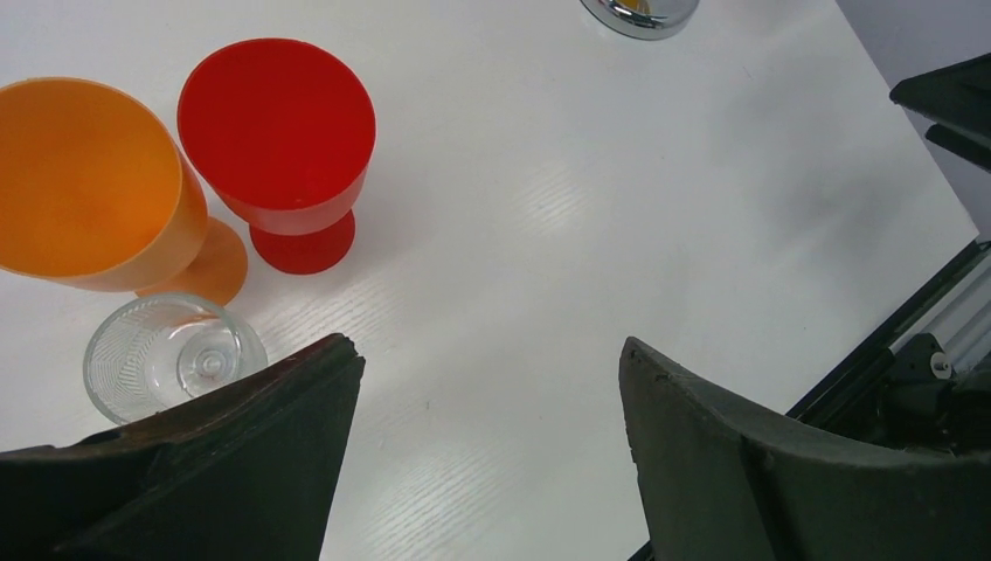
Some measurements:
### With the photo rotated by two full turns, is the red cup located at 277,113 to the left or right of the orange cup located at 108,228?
right

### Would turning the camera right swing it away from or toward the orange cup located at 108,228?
away from

